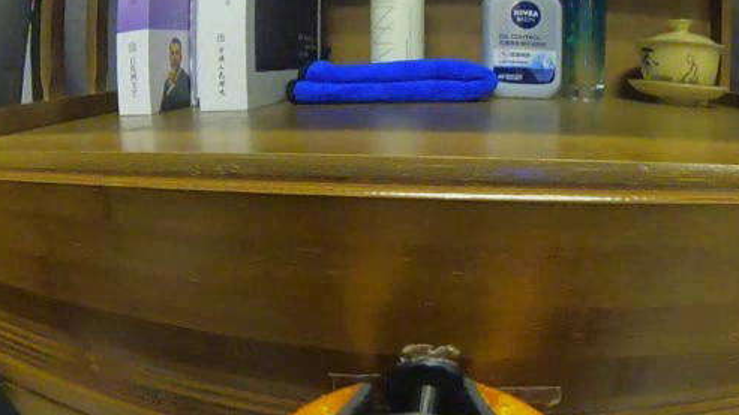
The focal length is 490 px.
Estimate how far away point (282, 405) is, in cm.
16.5
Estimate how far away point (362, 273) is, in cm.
14.5
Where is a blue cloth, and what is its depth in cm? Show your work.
Position in the image: (412, 80)
Opposite edges: (296, 81), (495, 81)
Apparent size = 495 - 296 = 199 px
Physical size ≈ 13.5 cm
Depth = focal length · physical size / apparent size = 490 · 13.5 / 199 = 33.2 cm
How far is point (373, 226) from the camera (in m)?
0.14
